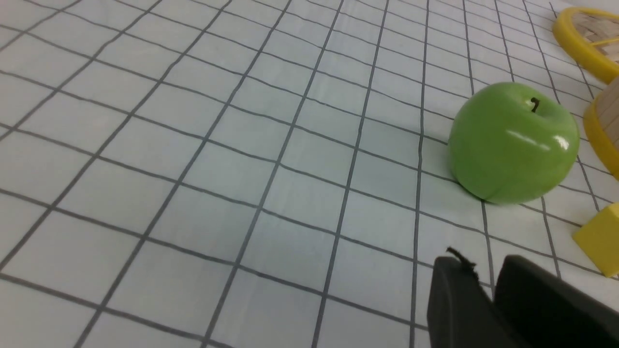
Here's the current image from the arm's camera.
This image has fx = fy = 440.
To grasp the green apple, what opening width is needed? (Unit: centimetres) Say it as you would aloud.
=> seven centimetres
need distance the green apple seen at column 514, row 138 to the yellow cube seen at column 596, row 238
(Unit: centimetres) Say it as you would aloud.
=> nine centimetres
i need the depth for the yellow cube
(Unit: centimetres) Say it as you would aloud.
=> twenty-nine centimetres
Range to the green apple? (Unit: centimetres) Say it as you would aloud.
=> twenty-six centimetres
